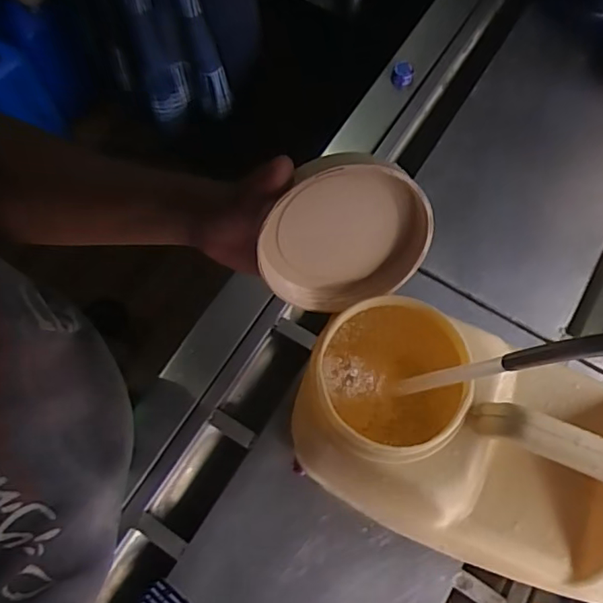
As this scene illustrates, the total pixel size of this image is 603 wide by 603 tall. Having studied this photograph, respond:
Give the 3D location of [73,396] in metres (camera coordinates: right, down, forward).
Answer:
(-0.189, 0.079, 0.439)

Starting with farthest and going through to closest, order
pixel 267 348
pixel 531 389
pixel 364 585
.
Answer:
pixel 267 348, pixel 364 585, pixel 531 389

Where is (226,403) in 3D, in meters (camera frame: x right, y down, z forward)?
(-0.119, 0.162, 0.839)

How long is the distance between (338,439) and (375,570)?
446 millimetres

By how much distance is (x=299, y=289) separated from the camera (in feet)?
1.371

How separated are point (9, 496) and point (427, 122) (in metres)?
0.970

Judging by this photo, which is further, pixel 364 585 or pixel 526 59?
pixel 526 59

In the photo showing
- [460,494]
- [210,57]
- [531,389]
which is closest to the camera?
[460,494]

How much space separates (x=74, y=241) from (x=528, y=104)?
89.4cm

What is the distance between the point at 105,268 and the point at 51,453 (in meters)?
1.241

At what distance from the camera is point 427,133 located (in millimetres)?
1053

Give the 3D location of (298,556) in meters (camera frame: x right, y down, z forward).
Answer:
(-0.004, 0.359, 0.743)

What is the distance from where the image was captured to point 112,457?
18.19 inches

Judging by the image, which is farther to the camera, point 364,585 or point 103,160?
point 364,585

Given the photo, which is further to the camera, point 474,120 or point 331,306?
point 474,120

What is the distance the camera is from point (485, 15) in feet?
3.793

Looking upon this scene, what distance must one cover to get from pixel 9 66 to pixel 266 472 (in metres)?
1.352

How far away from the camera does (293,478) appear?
0.769 metres

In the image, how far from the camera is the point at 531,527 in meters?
0.409

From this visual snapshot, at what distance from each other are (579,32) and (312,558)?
1180 mm

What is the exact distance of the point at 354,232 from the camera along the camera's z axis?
0.387 metres

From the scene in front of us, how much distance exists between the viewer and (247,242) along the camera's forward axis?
40.6 centimetres

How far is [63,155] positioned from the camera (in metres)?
0.423
